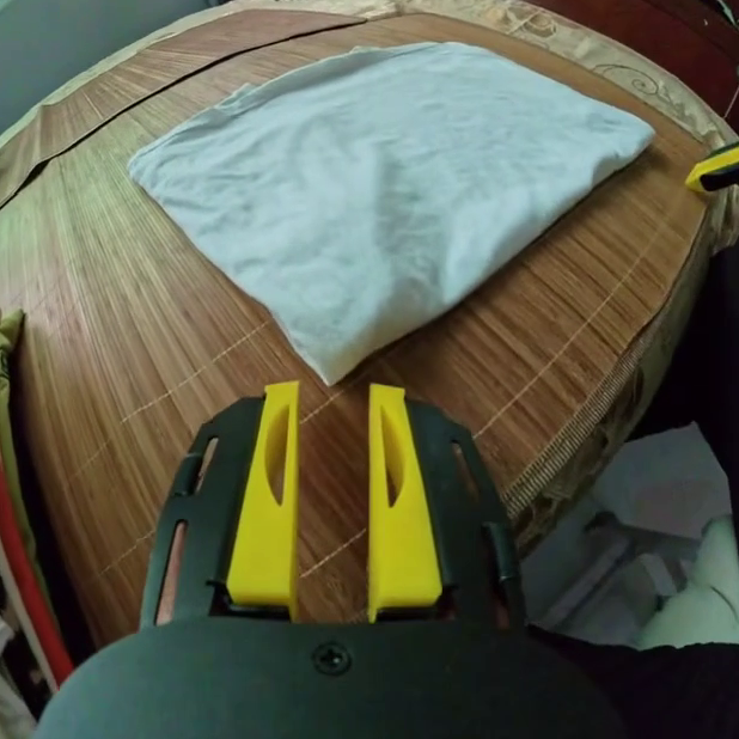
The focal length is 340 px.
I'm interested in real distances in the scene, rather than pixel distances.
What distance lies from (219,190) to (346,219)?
16.6cm

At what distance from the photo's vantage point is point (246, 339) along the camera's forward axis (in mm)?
277

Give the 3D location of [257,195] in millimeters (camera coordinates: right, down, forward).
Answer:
(-119, -195, 334)

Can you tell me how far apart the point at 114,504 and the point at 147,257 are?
0.27 m

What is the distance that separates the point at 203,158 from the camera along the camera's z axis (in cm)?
37.9

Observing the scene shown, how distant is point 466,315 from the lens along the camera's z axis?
0.28 meters

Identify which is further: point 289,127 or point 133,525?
point 289,127

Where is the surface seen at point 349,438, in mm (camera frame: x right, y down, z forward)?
(-14, 49, 241)

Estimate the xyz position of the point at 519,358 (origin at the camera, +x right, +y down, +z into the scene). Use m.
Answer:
(0.123, -0.010, 0.264)

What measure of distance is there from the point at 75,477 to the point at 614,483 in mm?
1336

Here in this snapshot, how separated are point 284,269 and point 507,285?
202 mm

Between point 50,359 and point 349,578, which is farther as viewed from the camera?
point 50,359

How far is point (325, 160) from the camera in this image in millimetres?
360

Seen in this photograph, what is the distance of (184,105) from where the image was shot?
48.7 cm

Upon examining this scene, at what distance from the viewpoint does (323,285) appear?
279 millimetres

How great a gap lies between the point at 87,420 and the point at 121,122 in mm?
703

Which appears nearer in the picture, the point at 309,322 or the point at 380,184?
the point at 309,322

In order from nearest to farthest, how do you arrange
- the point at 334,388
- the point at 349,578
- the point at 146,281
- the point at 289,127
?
the point at 349,578
the point at 334,388
the point at 146,281
the point at 289,127

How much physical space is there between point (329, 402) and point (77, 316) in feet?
1.04

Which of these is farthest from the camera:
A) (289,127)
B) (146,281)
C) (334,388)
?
(289,127)

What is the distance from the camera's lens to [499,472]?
229 millimetres

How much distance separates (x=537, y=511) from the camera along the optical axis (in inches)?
9.26

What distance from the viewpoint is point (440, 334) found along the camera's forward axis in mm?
273
